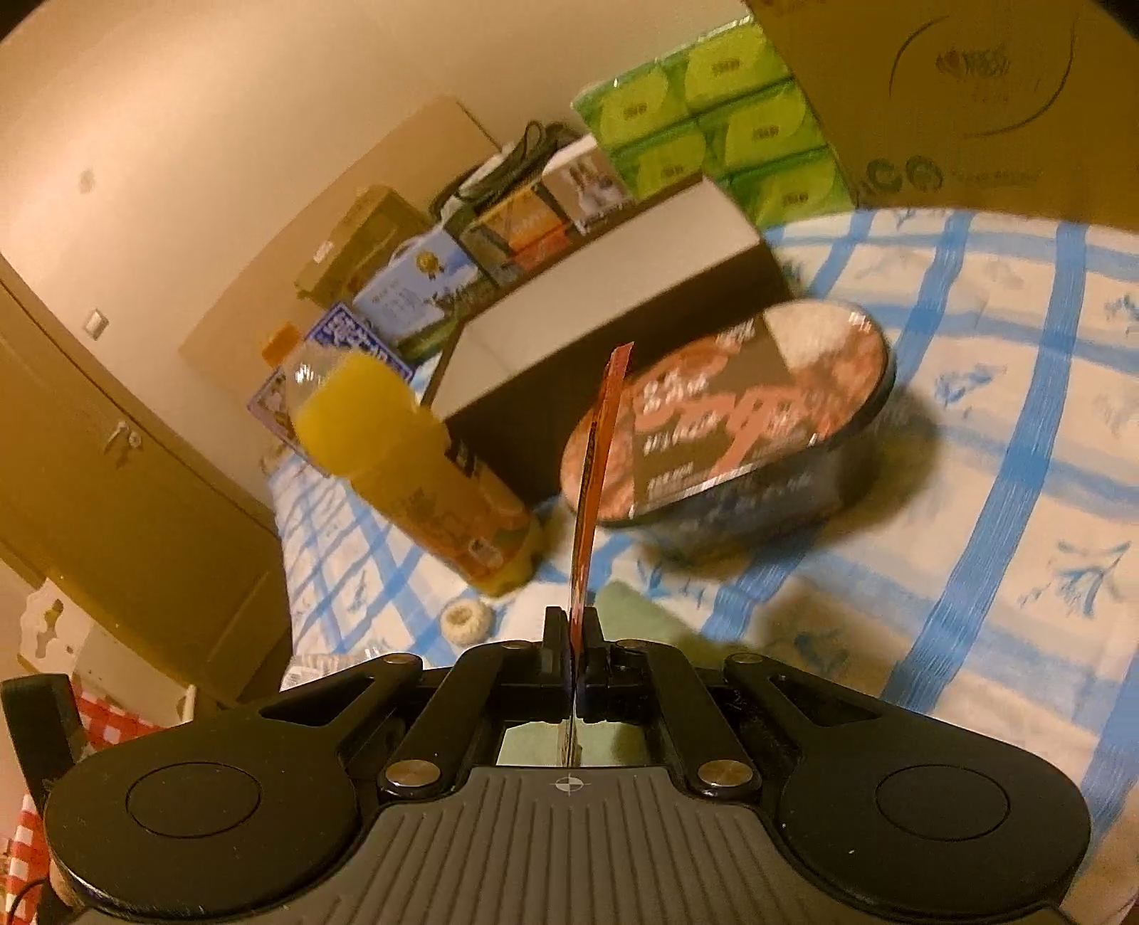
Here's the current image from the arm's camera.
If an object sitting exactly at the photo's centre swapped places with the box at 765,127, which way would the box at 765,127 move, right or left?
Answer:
Left.
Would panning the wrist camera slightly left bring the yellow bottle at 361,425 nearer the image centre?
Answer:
Yes.
